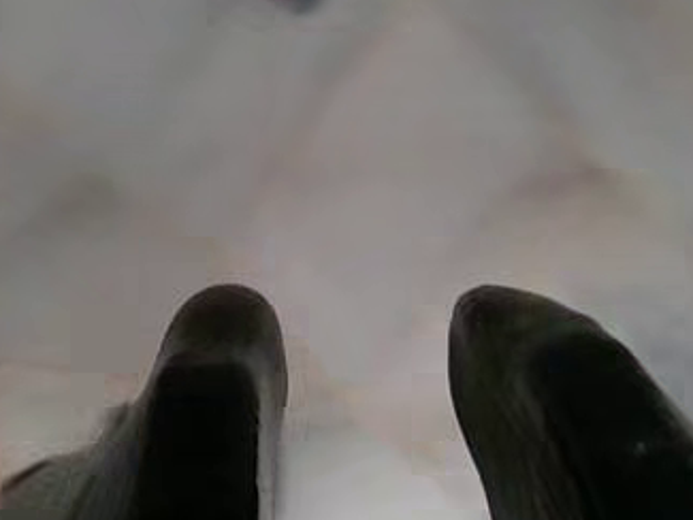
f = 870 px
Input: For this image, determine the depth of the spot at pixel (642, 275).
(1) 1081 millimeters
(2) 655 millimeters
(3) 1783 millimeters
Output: (2)
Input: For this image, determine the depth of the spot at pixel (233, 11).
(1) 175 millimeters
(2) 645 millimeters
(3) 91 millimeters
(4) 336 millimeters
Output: (2)
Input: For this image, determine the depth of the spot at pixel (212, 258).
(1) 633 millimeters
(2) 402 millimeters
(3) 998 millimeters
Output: (1)
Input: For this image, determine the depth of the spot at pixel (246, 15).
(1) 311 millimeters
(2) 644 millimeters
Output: (2)
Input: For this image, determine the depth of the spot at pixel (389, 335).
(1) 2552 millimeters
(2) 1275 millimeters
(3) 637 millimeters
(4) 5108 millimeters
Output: (3)
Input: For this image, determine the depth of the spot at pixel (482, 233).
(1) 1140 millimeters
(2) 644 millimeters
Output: (2)
